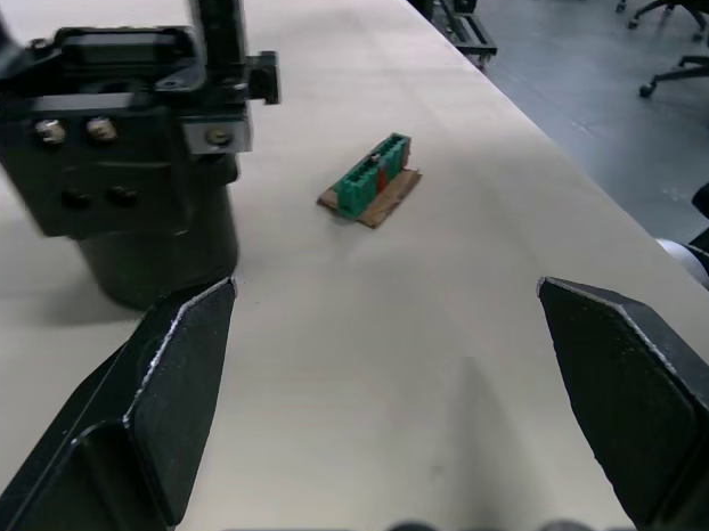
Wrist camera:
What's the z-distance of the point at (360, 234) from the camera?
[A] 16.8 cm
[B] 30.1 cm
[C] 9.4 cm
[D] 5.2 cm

A

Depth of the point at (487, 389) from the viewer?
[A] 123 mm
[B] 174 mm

A

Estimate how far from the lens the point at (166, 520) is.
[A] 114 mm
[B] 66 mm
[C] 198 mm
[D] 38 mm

B

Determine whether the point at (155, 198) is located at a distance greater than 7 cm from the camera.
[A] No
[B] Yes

B

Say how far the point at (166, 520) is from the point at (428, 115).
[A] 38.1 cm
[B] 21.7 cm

B

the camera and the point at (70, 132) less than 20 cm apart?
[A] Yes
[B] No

A

